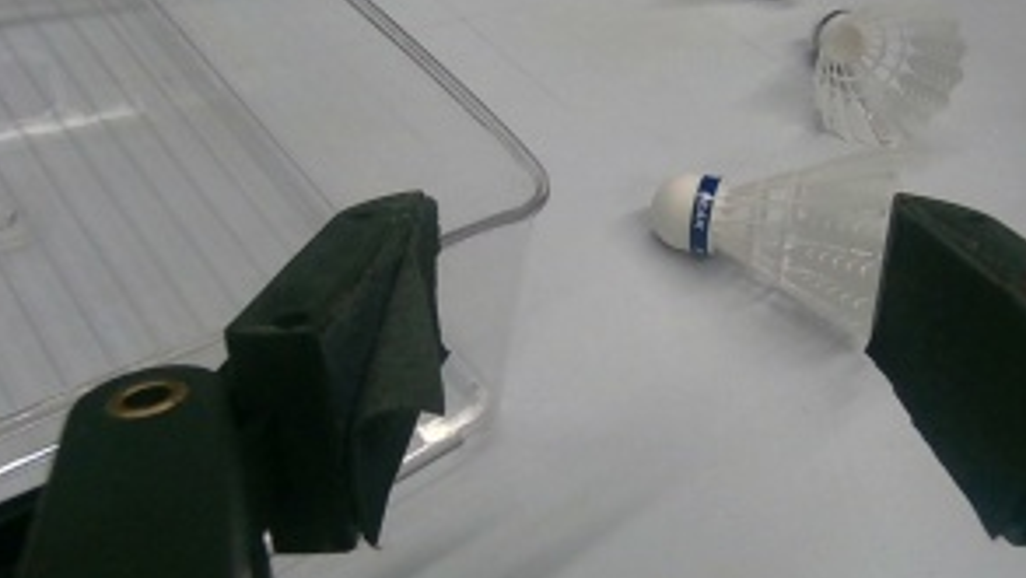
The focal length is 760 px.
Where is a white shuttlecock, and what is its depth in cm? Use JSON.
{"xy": [891, 50], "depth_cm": 33.7}
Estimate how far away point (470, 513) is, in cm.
18.2
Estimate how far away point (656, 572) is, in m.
0.183
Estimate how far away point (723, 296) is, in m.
0.253
